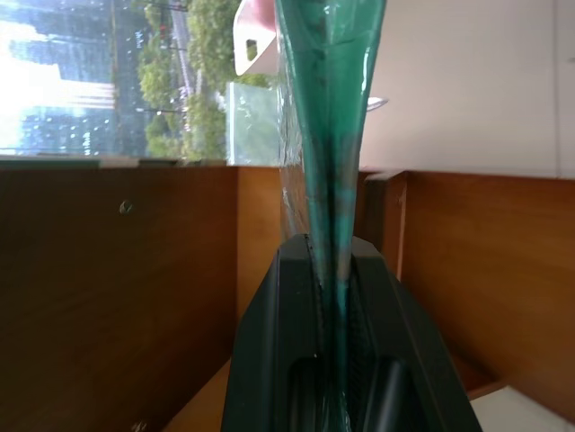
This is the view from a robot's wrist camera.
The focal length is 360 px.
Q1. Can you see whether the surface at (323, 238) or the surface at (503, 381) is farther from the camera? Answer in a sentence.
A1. From the camera's viewpoint, the farther of the surface at (323, 238) and the surface at (503, 381) is the surface at (503, 381).

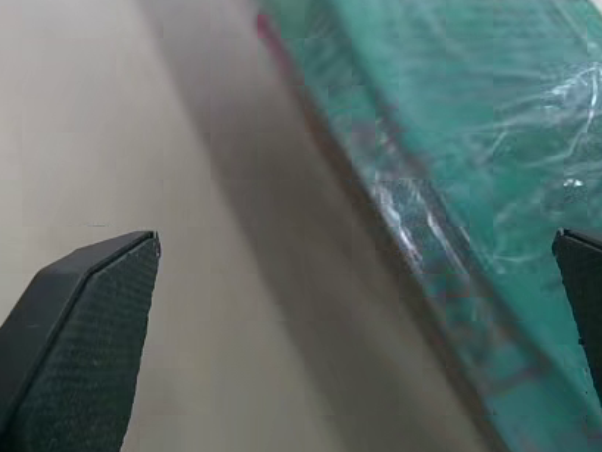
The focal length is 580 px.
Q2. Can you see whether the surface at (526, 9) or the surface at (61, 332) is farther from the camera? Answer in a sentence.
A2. From the camera's viewpoint, the farther of the surface at (526, 9) and the surface at (61, 332) is the surface at (526, 9).

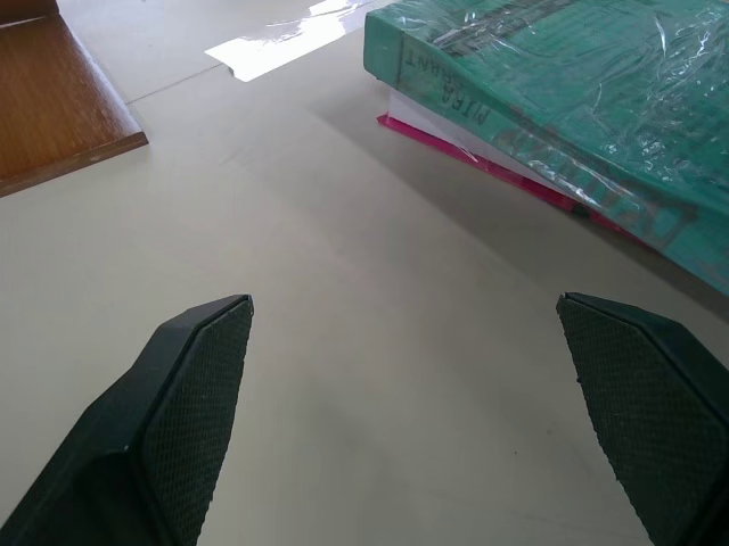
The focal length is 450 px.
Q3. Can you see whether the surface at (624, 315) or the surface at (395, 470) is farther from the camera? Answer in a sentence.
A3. From the camera's viewpoint, the farther of the surface at (624, 315) and the surface at (395, 470) is the surface at (395, 470).

